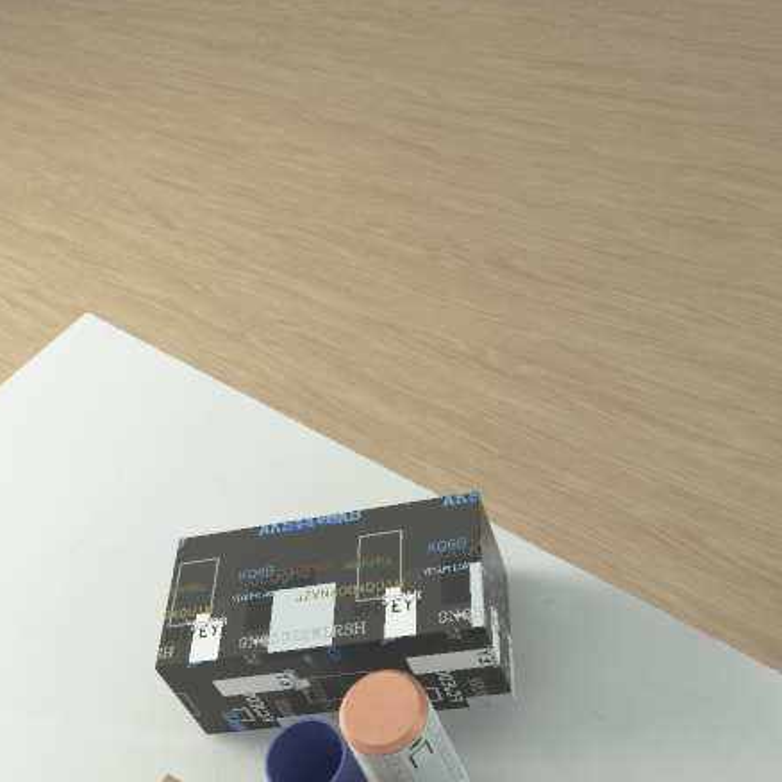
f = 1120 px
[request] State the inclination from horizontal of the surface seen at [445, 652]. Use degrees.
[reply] 90 degrees.
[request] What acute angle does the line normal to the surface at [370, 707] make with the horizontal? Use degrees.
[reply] 90 degrees.
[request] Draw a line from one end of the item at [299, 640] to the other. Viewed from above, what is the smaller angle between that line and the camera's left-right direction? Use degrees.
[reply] 1 degree.
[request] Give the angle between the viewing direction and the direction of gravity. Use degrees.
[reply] 47 degrees.
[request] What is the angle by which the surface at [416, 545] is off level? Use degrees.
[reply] 0 degrees.
